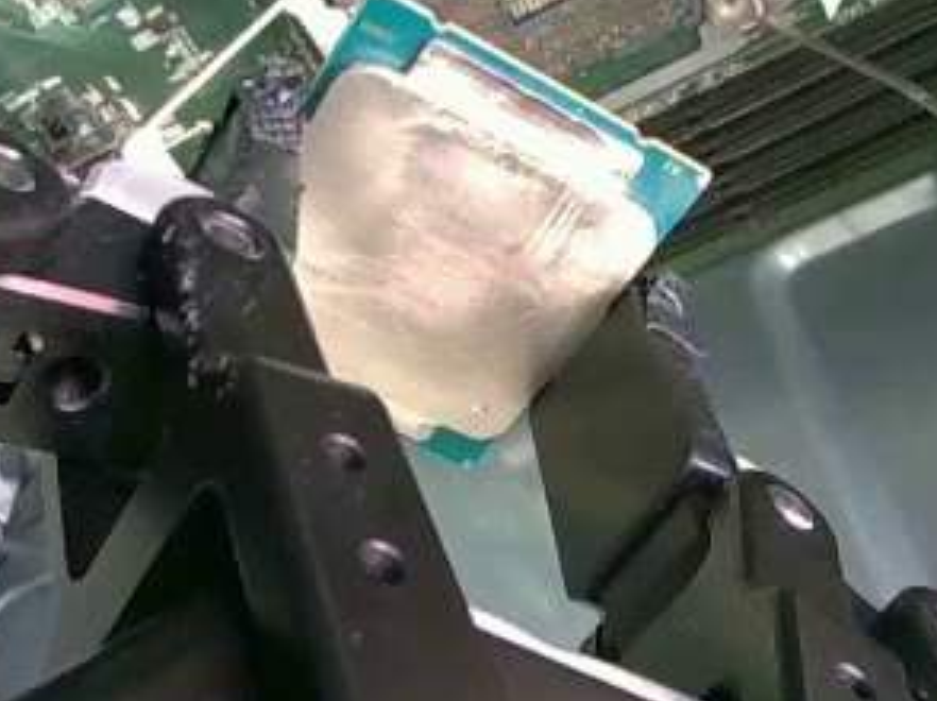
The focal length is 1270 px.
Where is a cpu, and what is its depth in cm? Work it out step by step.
Location: (463, 243)
Endpoints: (300, 153), (593, 322)
Apparent span = √((593 − 300)² + (322 − 153)²) = 338 px
Physical span ≈ 3.9 cm
Distance from the camera = focal length × physical span ÷ apparent span = 1270 × 3.9 ÷ 338 = 14.7 cm
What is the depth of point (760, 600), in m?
0.104
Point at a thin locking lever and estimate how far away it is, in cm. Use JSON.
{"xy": [884, 81], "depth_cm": 29.1}
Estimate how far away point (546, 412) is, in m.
0.149
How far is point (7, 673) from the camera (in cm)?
35.6
